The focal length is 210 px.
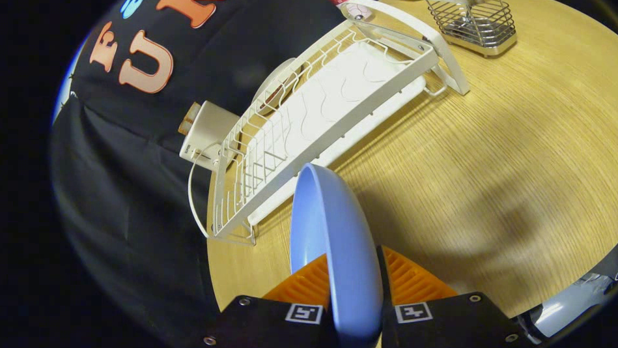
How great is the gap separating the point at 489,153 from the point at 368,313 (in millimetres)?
167

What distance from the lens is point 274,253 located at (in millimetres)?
307

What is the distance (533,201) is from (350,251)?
144 mm

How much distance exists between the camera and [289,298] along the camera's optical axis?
3.35 inches

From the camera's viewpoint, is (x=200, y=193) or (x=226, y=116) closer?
(x=226, y=116)

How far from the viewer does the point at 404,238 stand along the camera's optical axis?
16.9 cm

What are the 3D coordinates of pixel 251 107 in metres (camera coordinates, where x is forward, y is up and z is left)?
(0.393, 0.145, 0.120)

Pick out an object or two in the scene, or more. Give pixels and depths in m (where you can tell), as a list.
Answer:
- light blue plate (331,232): 0.099 m
- wooden table (521,168): 0.103 m
- metal wire basket (474,21)
- white wire dish rack (326,115)

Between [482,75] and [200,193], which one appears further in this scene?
[200,193]

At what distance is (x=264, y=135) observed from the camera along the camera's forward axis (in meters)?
0.46

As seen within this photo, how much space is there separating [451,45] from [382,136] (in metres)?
0.18

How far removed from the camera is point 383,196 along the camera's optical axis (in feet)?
0.67

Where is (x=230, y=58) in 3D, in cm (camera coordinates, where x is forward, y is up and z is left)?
(61.1, 44.4, 30.3)

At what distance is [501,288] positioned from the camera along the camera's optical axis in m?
0.08

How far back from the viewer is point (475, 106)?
0.15 metres

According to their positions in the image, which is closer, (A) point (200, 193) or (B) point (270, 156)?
(B) point (270, 156)

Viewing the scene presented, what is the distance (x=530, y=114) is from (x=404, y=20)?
0.490 feet

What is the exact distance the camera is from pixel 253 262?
0.34 m
